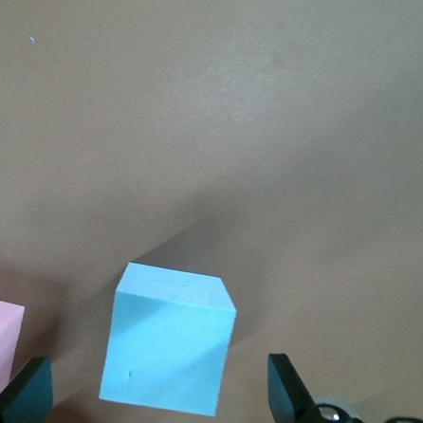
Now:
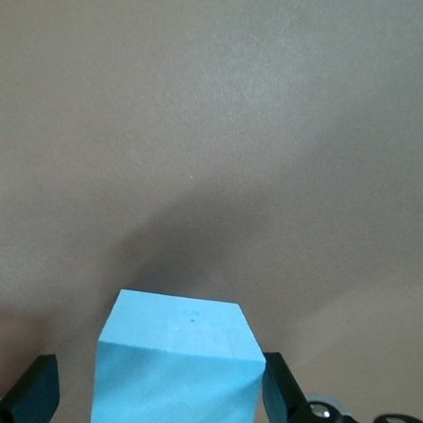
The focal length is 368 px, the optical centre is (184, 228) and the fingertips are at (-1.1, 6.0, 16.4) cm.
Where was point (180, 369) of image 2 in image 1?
[173, 313]
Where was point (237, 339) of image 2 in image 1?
[217, 297]
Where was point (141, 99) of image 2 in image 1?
[152, 114]
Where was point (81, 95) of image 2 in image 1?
[105, 109]
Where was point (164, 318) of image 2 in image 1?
[163, 282]
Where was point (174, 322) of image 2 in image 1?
[170, 285]
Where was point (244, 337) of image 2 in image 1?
[222, 297]
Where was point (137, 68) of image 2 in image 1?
[149, 91]
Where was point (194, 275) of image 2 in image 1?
[187, 254]
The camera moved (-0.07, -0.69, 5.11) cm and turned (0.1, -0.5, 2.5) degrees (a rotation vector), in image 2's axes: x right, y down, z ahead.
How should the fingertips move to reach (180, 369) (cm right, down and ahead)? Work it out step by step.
In image 1: (173, 313)
Lens distortion: small
With the camera's turn undone = (173, 313) rotated by (-0.1, 0.5, -2.5) degrees = (180, 314)
Shift in y = 314 - 369 = -55 px
Pixels from centre = 314 - 228 = 86 px
Depth = (focal length * move down - pixels from centre * move ahead) / shift = (368 * (-0.69) - 86 * 5.11) / (-55) = (-253.92 - 439.46) / (-55) = -693.38 / (-55) = 12.6 cm
Right of the camera = (x - centre x) * depth / focal length = (180 - 184) * 12.6 / 368 = -0.1 cm
Down from the camera = (y - centre y) * depth / focal length = (369 - 228) * 12.6 / 368 = 4.8 cm
Offset = (right, down, depth) - fingertips = (-0.1, 4.8, 12.6) - (-1.1, 6.0, 16.4) = (1.0, -1.2, -3.8) cm
Between the fingers? maybe
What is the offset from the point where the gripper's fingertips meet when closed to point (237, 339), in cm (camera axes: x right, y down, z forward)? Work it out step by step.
In image 1: (217, 297)
Lens distortion: small
With the camera's turn undone = (217, 297) rotated by (-0.1, 0.5, -2.5) degrees = (223, 296)
Shift in y = 296 - 339 = -43 px
Pixels from centre = 296 - 228 = 68 px
Depth = (focal length * move down - pixels from centre * move ahead) / shift = (368 * (-0.69) - 68 * 5.11) / (-43) = (-253.92 - 347.48) / (-43) = -601.4 / (-43) = 14.0 cm
Right of the camera = (x - centre x) * depth / focal length = (237 - 184) * 14.0 / 368 = 2.0 cm
Down from the camera = (y - centre y) * depth / focal length = (339 - 228) * 14.0 / 368 = 4.2 cm
Offset = (right, down, depth) - fingertips = (2.0, 4.2, 14.0) - (-1.1, 6.0, 16.4) = (3.1, -1.8, -2.4) cm
Between the fingers? no
